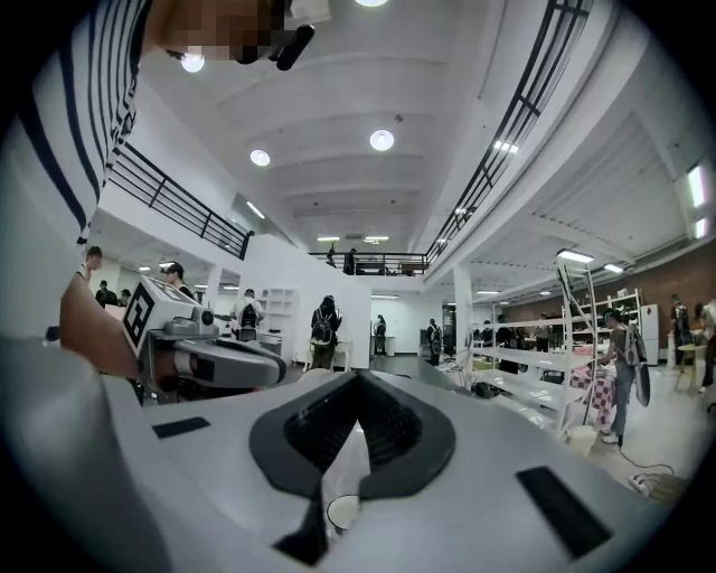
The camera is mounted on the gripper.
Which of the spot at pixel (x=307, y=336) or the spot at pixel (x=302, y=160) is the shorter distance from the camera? the spot at pixel (x=307, y=336)
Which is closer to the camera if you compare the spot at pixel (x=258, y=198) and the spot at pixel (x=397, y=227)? the spot at pixel (x=258, y=198)
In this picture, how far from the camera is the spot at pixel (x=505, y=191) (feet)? approximately 4.7ft
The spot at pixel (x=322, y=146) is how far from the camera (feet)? approximately 13.4ft
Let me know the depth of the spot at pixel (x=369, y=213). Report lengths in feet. approximately 22.7ft
